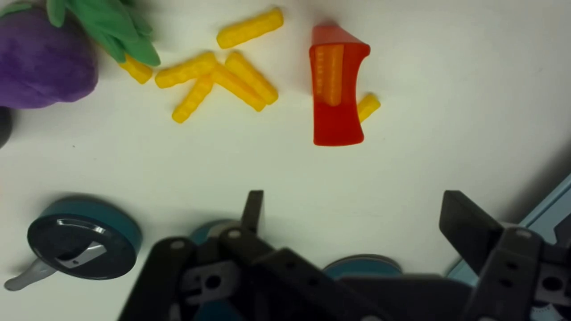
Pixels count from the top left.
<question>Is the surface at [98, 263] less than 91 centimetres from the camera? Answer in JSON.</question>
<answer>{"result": true}</answer>
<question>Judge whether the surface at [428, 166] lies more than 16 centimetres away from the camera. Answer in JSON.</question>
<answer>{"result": true}</answer>
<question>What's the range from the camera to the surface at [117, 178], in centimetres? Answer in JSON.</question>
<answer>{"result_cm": 34.1}</answer>
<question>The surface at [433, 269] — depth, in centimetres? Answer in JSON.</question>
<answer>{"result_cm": 45.1}</answer>
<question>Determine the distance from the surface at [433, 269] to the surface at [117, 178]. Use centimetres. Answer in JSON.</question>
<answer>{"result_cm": 41.4}</answer>
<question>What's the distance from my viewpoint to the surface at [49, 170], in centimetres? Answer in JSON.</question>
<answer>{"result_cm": 33.2}</answer>
